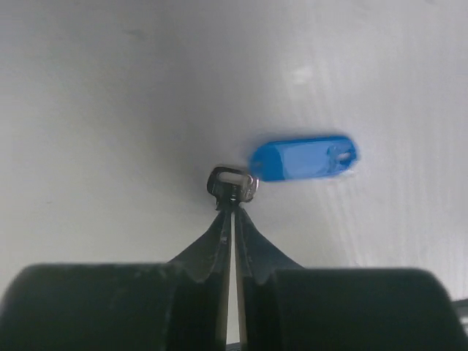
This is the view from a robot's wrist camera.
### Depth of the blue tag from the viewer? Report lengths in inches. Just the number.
4.9

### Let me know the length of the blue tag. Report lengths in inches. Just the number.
1.9

